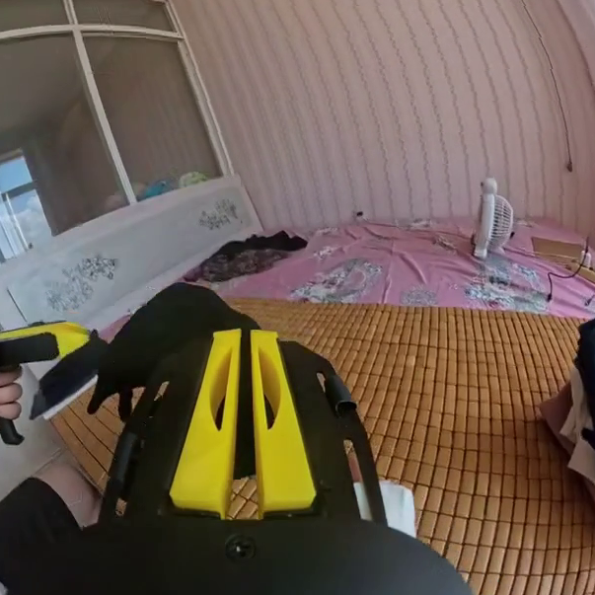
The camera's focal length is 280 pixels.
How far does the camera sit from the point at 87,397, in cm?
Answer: 61.4 cm
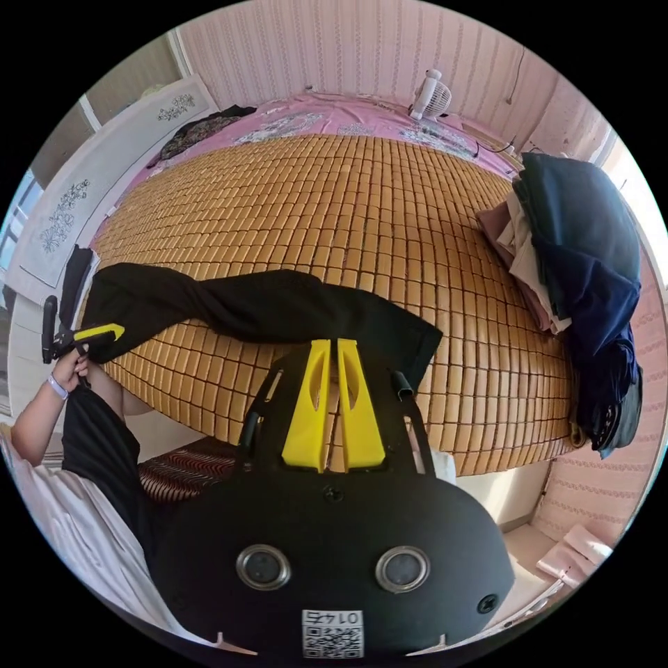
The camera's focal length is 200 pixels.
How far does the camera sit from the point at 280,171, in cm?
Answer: 31.0 cm
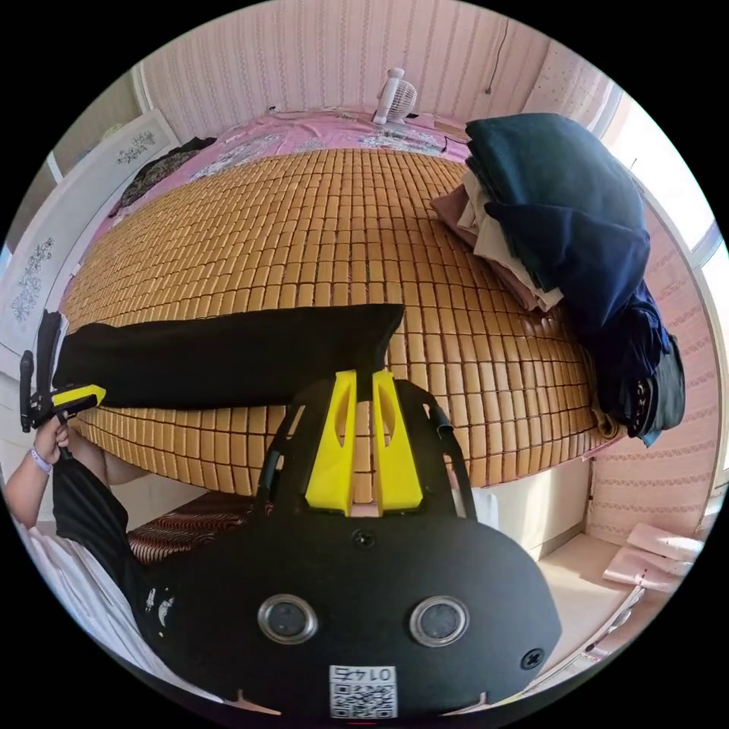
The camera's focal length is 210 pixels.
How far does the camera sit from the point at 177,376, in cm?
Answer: 19.5 cm
